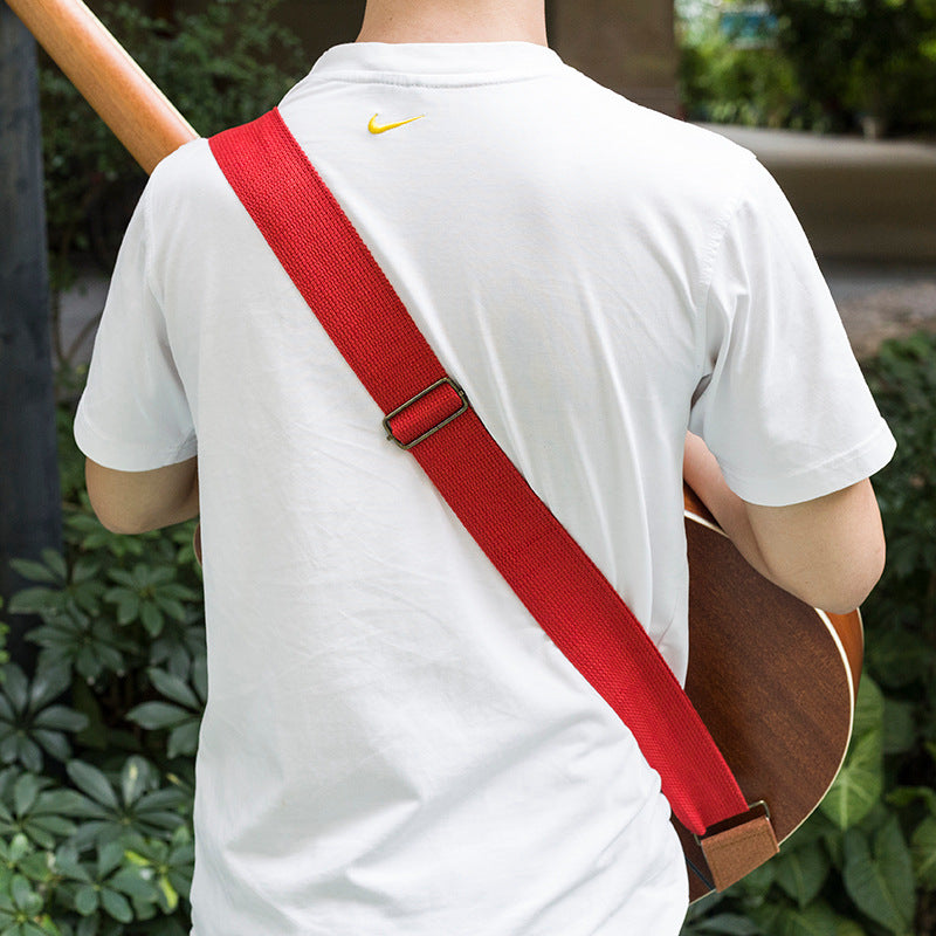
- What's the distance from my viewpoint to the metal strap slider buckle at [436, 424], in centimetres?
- 123.1 cm
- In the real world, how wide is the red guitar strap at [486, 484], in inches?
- 1.8 in
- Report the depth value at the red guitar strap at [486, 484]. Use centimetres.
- 124.7 cm
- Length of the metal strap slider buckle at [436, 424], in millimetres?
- 60 mm
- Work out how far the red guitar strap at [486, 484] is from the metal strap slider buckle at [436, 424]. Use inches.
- 2.2 in
